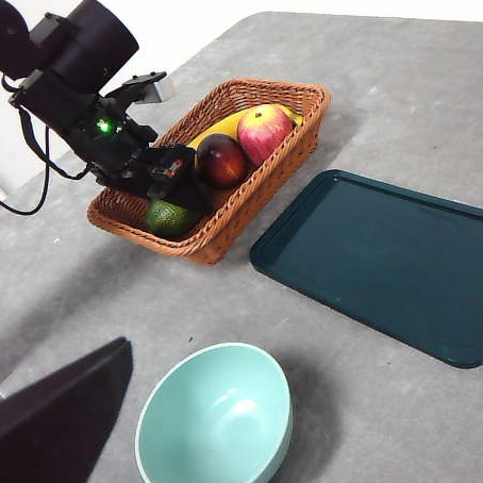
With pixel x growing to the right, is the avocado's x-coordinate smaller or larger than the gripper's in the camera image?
smaller
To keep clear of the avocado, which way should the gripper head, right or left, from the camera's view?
right
